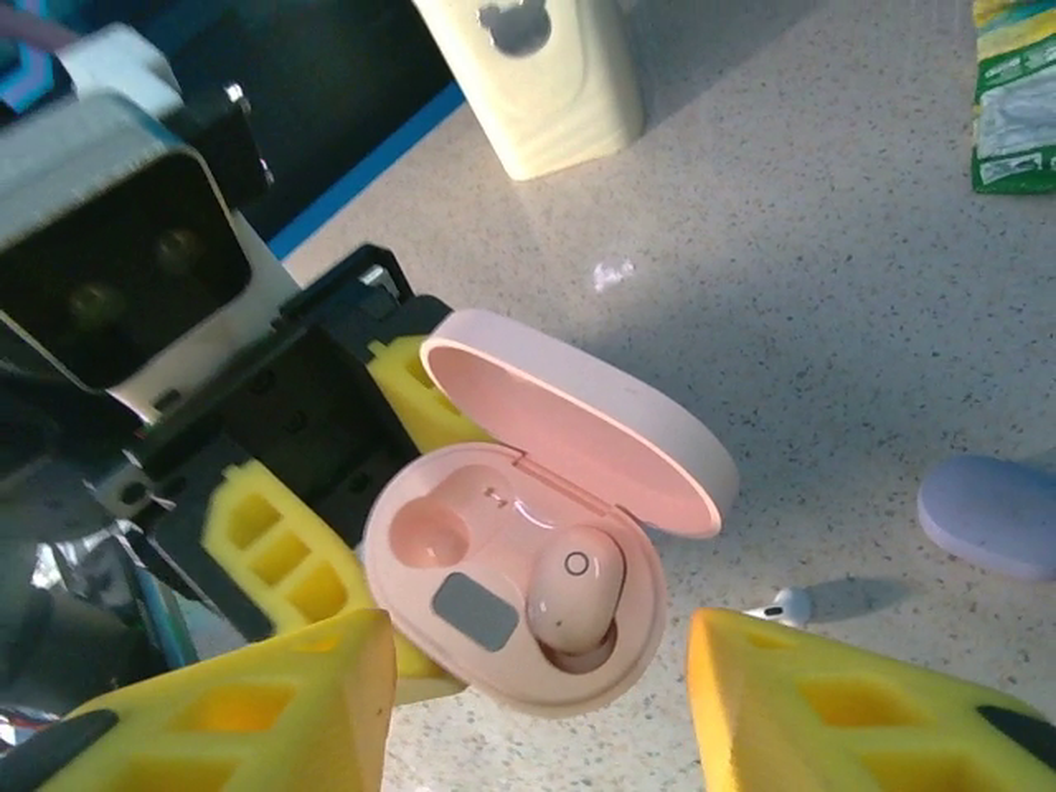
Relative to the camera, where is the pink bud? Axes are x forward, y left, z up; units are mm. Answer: 108, -8, -32
